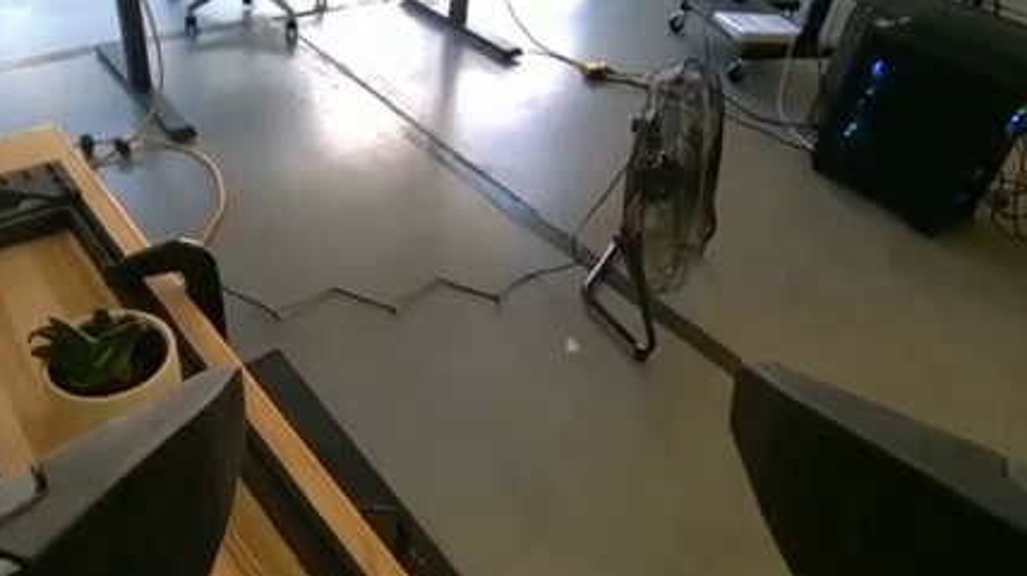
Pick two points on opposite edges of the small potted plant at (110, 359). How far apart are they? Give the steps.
True size ≈ 7.4 cm
Edge pixels: (45, 383), (174, 337)
Size in the image = √((174 - 45)² + (383 - 337)²) = 137 px
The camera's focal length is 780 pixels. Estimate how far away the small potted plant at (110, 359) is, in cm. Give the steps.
Depth = focal length · true size / size in the image = 780 · 7.4 / 137 = 42.1 cm
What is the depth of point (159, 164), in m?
2.33
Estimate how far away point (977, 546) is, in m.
0.07
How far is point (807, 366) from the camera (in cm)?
187.1
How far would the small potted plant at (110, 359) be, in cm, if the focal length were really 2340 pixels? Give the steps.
Depth = focal length · true size / size in the image = 2340 · 7.4 / 137 = 126.4 cm
